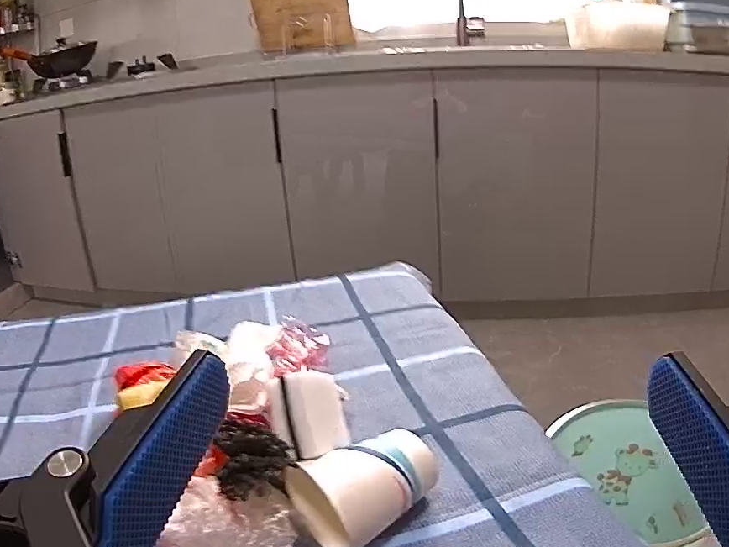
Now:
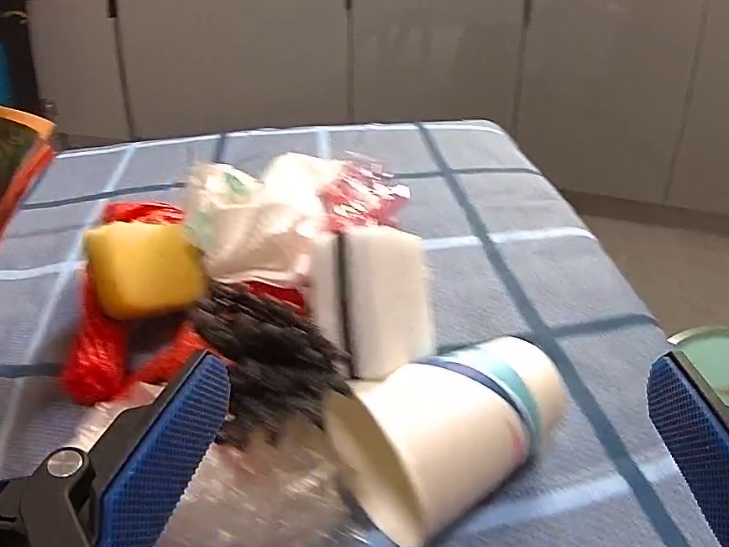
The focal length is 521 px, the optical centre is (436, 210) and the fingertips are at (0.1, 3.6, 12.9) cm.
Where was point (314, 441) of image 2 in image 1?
[279, 497]
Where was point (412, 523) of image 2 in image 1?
[345, 545]
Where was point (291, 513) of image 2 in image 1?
[268, 539]
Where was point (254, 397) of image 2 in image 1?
[245, 473]
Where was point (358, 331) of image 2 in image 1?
[299, 435]
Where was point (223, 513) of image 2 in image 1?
[225, 539]
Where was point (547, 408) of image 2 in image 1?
[423, 473]
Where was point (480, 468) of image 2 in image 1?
[383, 509]
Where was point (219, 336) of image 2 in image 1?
[222, 439]
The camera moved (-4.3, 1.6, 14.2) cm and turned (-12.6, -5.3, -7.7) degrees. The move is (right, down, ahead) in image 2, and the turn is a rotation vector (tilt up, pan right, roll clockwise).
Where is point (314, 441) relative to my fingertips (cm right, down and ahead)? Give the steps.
Match in image 1: (279, 497)
Lens distortion: too large to triangulate
Estimated depth ≈ 16.3 cm
Right of the camera ≈ -4.2 cm
Down from the camera ≈ 7.9 cm
Offset = (right, down, depth) - fingertips = (-4.2, 7.9, 16.3) - (0.1, 3.6, 12.9) = (-4.3, 4.3, 3.4) cm
Between the fingers? no
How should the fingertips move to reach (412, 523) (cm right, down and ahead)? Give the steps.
Match in image 1: (345, 545)
Lens distortion: too large to triangulate
Estimated depth ≈ 17.1 cm
Right of the camera ≈ -0.9 cm
Down from the camera ≈ 11.8 cm
Offset = (right, down, depth) - fingertips = (-0.9, 11.8, 17.1) - (0.1, 3.6, 12.9) = (-1.0, 8.2, 4.2) cm
Between the fingers? no
